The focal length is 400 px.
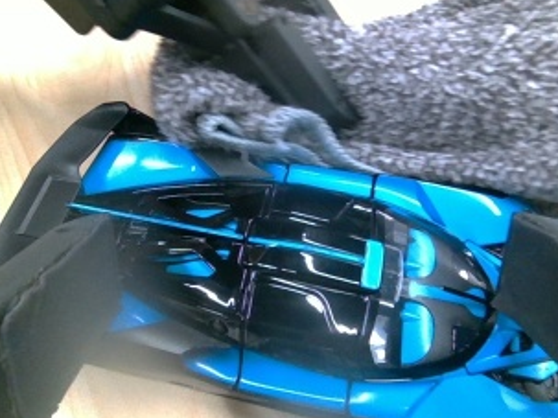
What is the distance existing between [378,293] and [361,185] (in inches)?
1.24

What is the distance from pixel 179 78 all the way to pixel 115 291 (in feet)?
0.18

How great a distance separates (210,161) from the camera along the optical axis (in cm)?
11.0

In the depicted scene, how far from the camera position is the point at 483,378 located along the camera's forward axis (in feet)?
0.29

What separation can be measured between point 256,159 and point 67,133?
0.175 feet

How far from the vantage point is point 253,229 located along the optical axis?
0.310 feet

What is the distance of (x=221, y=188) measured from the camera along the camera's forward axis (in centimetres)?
10.5

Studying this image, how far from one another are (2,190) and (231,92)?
0.10m

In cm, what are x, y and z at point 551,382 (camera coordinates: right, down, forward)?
(5.8, 3.7, 8.6)

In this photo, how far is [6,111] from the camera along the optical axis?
0.525 ft

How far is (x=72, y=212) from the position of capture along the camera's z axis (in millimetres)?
104

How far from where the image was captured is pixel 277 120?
104mm

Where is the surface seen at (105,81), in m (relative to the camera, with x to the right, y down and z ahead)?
(-0.073, -0.053, 0.166)

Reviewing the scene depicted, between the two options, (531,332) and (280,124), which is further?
(280,124)

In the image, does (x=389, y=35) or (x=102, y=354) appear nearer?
(x=102, y=354)

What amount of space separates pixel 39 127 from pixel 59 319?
11.9 centimetres

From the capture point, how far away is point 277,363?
0.290 ft

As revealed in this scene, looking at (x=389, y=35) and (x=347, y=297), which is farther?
(x=389, y=35)

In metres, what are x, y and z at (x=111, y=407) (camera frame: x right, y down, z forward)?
(-0.046, 0.054, 0.108)

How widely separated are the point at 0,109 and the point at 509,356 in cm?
19.4

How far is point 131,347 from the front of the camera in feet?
0.30
